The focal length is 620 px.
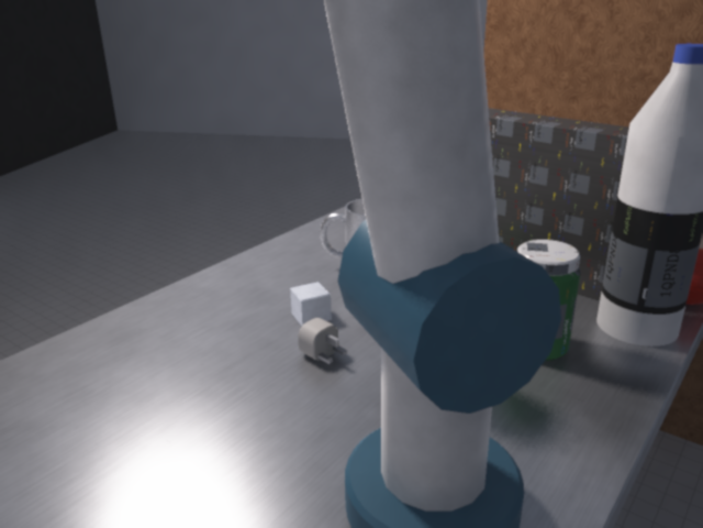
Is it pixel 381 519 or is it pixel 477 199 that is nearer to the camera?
pixel 477 199

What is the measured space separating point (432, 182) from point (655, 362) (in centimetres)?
45.7

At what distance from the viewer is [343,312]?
76.7 cm

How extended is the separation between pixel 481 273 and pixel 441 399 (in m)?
0.081

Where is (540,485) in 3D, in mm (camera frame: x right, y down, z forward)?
(153, 179, 502)

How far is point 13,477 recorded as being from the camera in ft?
1.705

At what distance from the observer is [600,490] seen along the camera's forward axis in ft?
1.629

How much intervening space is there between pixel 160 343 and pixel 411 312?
445 millimetres

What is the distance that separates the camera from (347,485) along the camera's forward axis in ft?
1.515

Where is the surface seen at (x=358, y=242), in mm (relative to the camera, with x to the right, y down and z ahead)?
(5, -14, 419)

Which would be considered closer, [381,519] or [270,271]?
[381,519]

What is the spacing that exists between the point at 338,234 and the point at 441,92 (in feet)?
2.289

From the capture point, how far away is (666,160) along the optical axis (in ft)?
1.987

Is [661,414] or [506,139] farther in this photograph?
[506,139]

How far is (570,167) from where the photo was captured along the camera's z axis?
0.753 meters

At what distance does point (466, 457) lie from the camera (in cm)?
42.0

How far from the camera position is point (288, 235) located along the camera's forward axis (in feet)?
3.282
